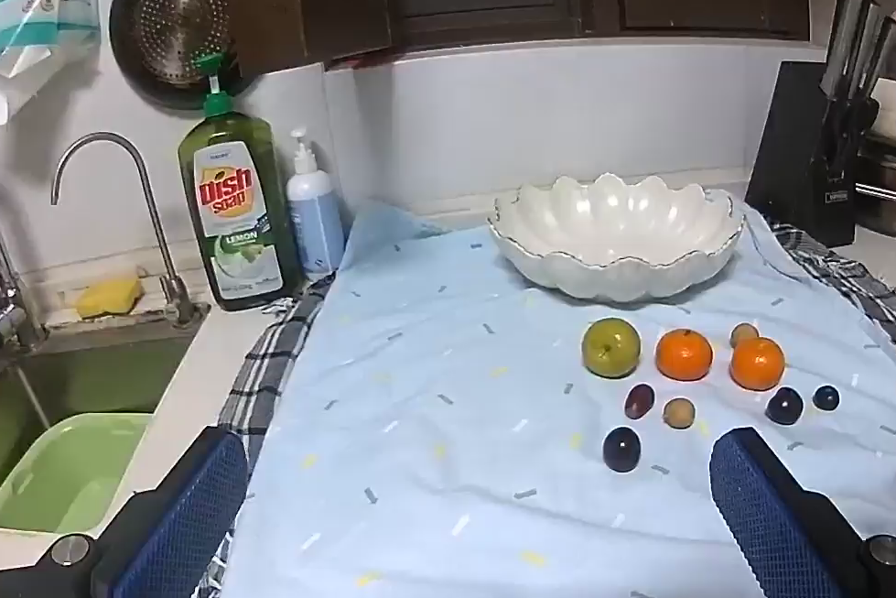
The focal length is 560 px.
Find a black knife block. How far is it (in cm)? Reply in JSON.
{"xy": [803, 183], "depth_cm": 61.2}
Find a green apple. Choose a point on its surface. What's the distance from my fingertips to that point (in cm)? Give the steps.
Where the fingertips would meet: pixel (477, 417), depth ≈ 13.1 cm
Green apple: pixel (609, 344), depth ≈ 42.6 cm
Ahead = object depth - fingertip depth = 42.6 - 13.1 = 29.5 cm
Right of the fingertips ≈ 10.2 cm
Down from the fingertips ≈ 2.2 cm
Straight-line distance = √(ahead² + right² + down²) = √(29.5² + 10.2² + 2.2²) = 31.3 cm
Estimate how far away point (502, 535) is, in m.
0.301
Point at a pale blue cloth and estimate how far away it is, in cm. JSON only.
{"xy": [447, 592], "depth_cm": 26.7}
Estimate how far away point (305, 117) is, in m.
0.655
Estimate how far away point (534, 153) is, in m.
0.721
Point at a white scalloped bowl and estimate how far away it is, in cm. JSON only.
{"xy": [604, 241], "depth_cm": 68.1}
